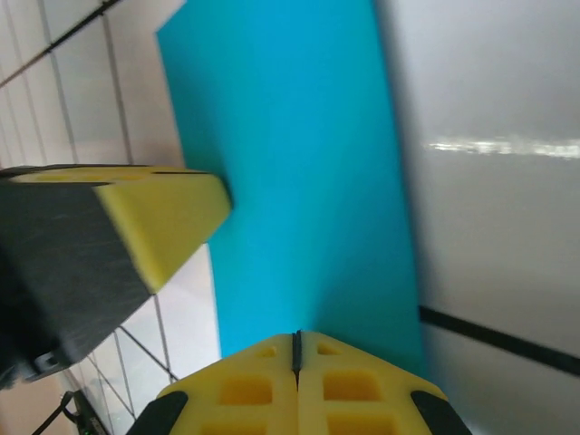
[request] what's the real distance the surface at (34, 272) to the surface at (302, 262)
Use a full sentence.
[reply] The real-world distance between the surface at (34, 272) and the surface at (302, 262) is approximately 8 cm.
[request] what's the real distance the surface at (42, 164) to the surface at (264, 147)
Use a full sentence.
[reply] The real-world distance between the surface at (42, 164) and the surface at (264, 147) is approximately 32 cm.
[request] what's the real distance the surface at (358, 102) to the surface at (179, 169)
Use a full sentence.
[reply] The real-world distance between the surface at (358, 102) and the surface at (179, 169) is approximately 8 cm.
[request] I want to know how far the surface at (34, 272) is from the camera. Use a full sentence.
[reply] In camera coordinates, the surface at (34, 272) has a depth of 10 cm.
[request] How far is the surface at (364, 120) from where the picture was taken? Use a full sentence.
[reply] From where the picture was taken, the surface at (364, 120) is about 8 cm away.
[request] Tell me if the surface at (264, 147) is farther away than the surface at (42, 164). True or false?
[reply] false
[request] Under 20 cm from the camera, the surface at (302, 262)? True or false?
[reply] true
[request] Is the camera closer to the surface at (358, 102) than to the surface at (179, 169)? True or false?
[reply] true
